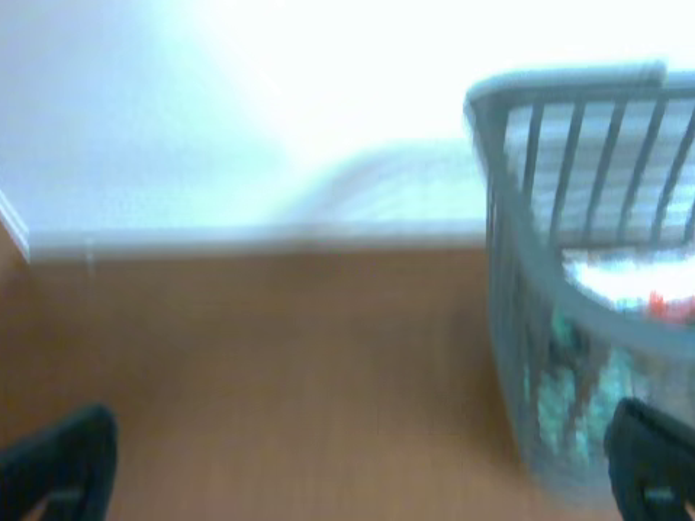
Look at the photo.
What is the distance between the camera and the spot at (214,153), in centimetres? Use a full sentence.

Measured from the camera, the spot at (214,153) is 63.0 centimetres away.

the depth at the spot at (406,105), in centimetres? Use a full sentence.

The range from the camera to the spot at (406,105) is 56.2 centimetres.

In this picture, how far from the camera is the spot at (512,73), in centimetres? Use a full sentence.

From the lens, the spot at (512,73) is about 52.2 centimetres away.

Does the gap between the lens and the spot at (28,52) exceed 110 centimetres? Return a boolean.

False

